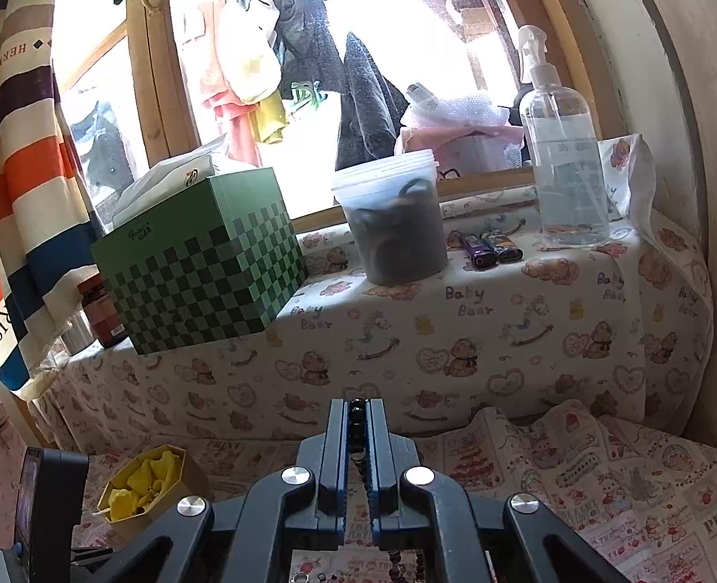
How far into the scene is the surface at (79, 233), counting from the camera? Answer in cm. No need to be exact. It's roughly 35 centimeters from the lens.
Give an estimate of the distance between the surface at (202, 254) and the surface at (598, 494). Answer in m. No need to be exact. Around 0.36 meters.
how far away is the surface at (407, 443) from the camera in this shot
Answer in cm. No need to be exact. Depth: 9 centimeters.
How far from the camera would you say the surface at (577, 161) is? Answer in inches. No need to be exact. It's roughly 10 inches from the lens.
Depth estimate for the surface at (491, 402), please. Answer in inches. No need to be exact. Close to 11 inches.
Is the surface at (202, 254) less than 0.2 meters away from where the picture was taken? No.
